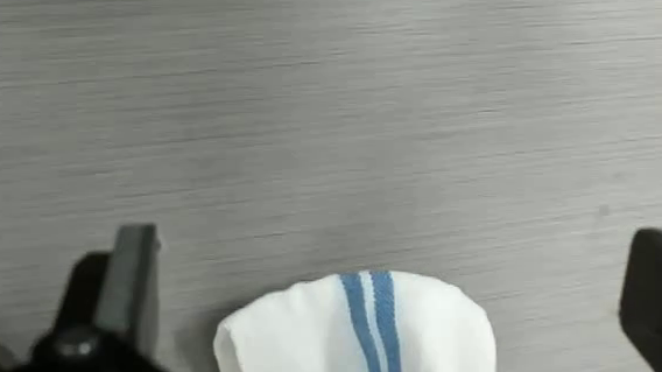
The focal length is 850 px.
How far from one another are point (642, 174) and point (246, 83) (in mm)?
243

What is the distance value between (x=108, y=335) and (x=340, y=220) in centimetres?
34.2

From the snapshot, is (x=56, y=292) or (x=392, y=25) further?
(x=392, y=25)

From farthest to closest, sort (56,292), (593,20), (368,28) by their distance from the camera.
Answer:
(593,20)
(368,28)
(56,292)

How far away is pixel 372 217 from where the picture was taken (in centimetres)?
46.1

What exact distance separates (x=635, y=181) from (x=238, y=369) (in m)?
0.254

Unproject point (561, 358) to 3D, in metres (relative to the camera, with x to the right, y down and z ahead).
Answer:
(0.131, 0.100, 0.518)

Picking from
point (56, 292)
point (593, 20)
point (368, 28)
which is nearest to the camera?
point (56, 292)

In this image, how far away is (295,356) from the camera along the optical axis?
0.450 metres

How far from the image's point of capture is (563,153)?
49.7cm

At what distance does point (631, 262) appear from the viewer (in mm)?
169

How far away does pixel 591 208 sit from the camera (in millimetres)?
508

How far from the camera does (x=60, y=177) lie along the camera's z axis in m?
0.397

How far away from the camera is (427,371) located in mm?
485

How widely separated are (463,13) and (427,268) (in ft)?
0.454

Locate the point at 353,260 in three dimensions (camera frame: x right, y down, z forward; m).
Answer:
(0.011, 0.040, 0.460)

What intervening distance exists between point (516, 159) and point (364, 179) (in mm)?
90

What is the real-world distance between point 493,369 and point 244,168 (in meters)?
0.189

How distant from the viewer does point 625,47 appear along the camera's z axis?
0.503 meters

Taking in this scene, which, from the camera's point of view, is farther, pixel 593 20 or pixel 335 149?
pixel 593 20

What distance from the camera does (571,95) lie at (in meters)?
0.495

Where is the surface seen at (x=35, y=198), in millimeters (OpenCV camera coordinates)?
(-141, 6, 394)

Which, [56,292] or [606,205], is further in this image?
[606,205]
